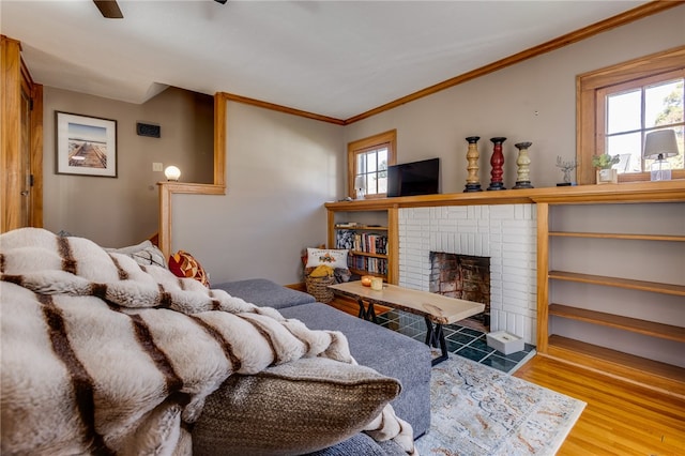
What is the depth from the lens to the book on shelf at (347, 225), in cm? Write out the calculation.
Edges: (334, 225), (358, 224)
Real span parallel to the image plane ≈ 33.5 cm
Span in the image = √((358 - 334)² + (225 - 224)²) = 24 px
Focal length ≈ 310 px
Depth = focal length × real span / span in the image = 310 × 33.5 / 24 = 432.7 cm
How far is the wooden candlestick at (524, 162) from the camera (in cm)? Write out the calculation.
Edges: (522, 142), (523, 188)
Real span parallel to the image plane ≈ 38.8 cm
Span in the image = √((523 - 522)² + (188 - 142)²) = 46 px
Depth = focal length × real span / span in the image = 310 × 38.8 / 46 = 261.5 cm
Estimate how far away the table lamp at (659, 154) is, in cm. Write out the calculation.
Edges: (661, 129), (661, 180)
Real span parallel to the image plane ≈ 32.8 cm
Span in the image = 180 - 129 = 51 px
Depth = focal length × real span / span in the image = 310 × 32.8 / 51 = 199.4 cm
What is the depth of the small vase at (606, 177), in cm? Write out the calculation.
Edges: (596, 176), (617, 176)
Real span parallel to the image plane ≈ 14.6 cm
Span in the image = 617 - 596 = 21 px
Depth = focal length × real span / span in the image = 310 × 14.6 / 21 = 215.5 cm
